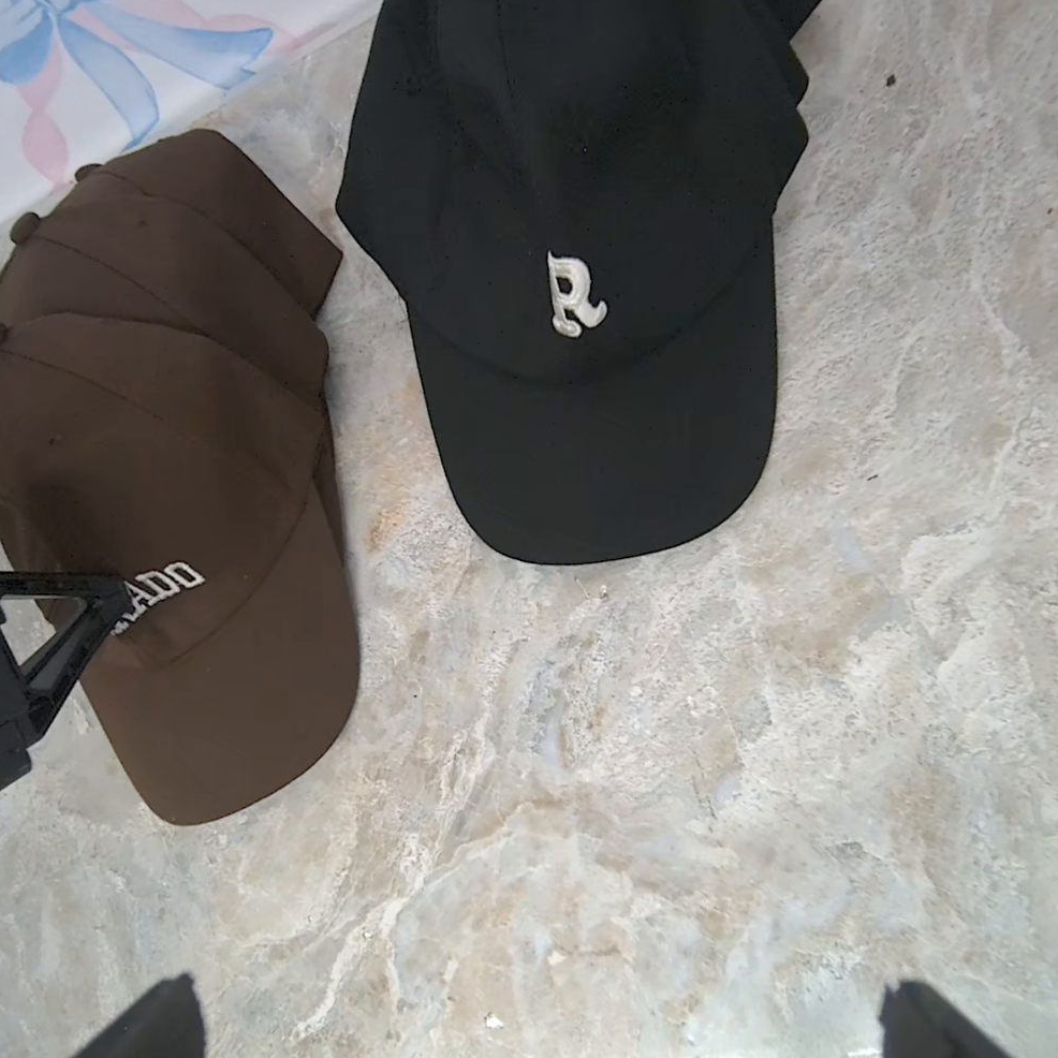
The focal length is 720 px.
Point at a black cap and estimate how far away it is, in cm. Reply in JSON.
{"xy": [579, 131], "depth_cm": 26.3}
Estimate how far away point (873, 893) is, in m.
0.307
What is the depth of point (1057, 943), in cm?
28.7
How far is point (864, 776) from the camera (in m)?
0.313
